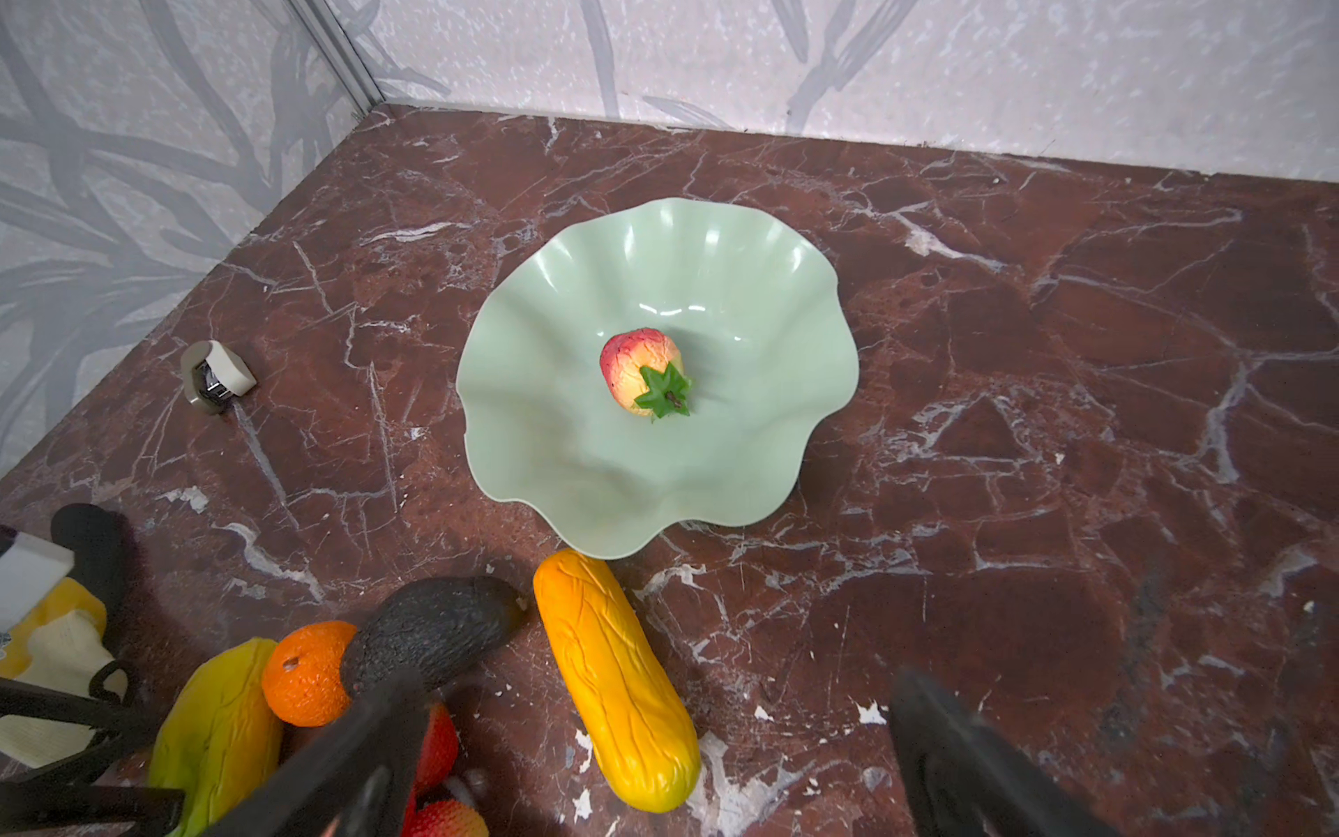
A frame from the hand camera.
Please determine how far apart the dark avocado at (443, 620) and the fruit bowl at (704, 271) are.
25.0 centimetres
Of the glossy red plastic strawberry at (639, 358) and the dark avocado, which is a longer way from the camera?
the glossy red plastic strawberry
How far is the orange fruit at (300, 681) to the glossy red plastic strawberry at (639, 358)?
24.0 centimetres
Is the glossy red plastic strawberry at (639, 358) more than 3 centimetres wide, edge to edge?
yes
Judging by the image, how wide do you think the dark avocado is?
5.1 centimetres
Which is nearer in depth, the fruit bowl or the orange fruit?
the orange fruit
